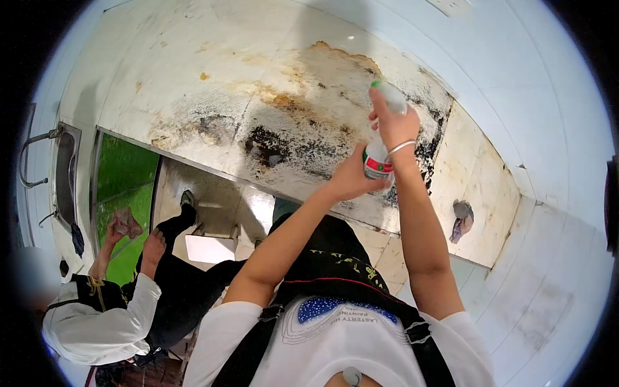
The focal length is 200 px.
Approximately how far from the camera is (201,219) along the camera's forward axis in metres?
1.245

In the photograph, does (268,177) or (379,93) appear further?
(268,177)

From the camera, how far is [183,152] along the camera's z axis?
17.56 inches

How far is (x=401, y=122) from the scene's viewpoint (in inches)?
10.34

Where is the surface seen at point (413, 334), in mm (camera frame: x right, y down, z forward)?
(120, 163, 191)

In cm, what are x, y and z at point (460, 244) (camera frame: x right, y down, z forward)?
(69.4, 18.9, 77.1)

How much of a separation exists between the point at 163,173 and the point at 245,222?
2.396ft

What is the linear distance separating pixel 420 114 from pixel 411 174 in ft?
1.403

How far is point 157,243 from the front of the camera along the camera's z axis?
1.600ft

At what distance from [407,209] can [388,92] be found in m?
0.189

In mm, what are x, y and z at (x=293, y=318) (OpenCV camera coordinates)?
(-32, 147, 228)

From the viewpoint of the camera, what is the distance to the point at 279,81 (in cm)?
44.9

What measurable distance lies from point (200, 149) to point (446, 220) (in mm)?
904

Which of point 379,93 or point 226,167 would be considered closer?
point 379,93

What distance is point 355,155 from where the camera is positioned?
36.2cm

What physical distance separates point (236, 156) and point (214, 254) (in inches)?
29.96

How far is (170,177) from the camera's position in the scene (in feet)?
3.623

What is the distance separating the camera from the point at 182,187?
1122 millimetres

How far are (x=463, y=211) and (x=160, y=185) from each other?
5.953 feet

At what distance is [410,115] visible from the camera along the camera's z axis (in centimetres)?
26.1
